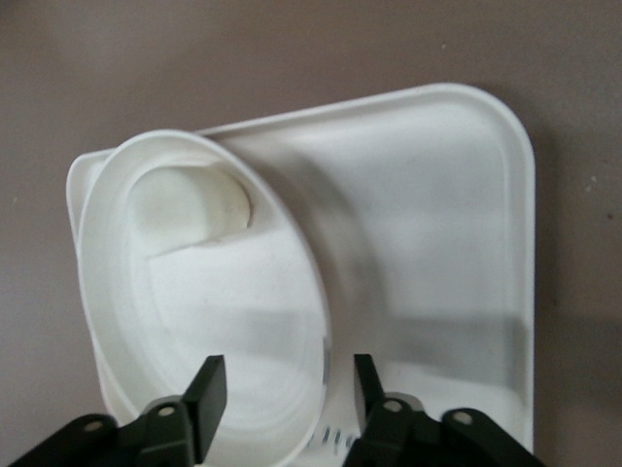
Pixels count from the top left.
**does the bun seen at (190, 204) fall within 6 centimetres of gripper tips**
No

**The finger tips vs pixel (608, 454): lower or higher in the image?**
Higher

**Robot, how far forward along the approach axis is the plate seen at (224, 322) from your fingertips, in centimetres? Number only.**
7.4

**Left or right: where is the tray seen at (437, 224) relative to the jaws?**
right

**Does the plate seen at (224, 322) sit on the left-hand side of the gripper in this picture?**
Yes

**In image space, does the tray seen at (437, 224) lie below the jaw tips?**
No

